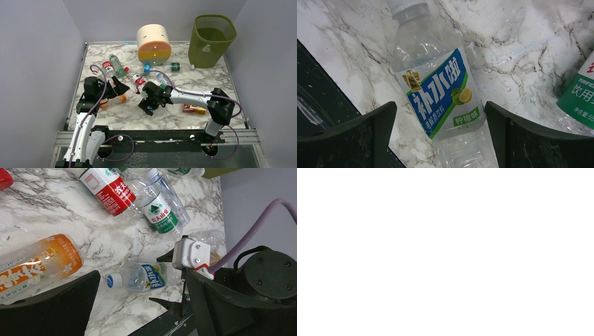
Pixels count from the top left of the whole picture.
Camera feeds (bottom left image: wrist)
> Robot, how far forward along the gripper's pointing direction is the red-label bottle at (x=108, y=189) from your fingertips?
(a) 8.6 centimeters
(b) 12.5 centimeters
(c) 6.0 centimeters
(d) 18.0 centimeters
(d)
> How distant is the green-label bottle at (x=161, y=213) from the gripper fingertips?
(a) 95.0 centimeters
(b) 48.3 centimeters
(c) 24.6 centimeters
(c)
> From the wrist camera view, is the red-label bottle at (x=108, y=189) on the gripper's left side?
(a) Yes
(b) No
(a)
